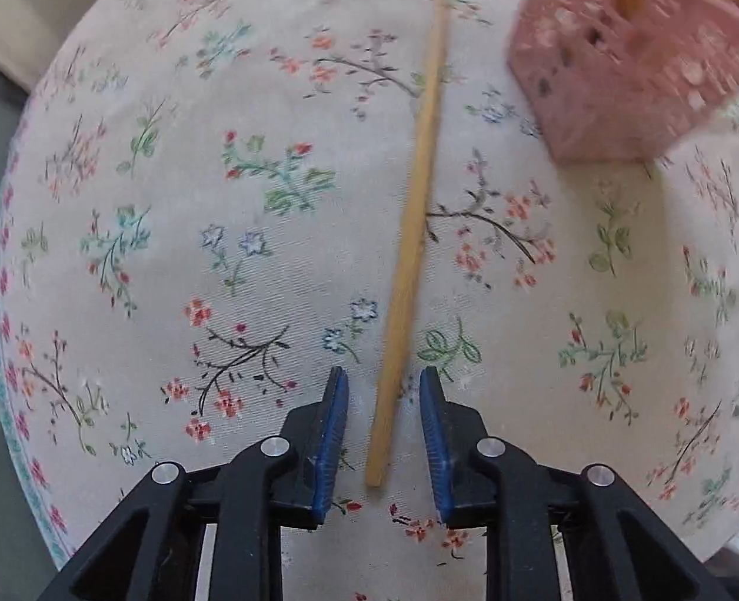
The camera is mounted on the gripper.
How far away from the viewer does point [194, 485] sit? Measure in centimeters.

About 7.0 centimeters from the camera.

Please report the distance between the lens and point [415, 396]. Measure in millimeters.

It's about 117 millimeters away.

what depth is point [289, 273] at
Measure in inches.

Approximately 4.8 inches.

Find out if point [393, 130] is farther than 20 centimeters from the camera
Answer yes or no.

No

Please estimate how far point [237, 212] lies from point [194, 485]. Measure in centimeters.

The distance is about 9.3 centimeters.

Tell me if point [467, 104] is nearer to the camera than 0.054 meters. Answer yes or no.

No

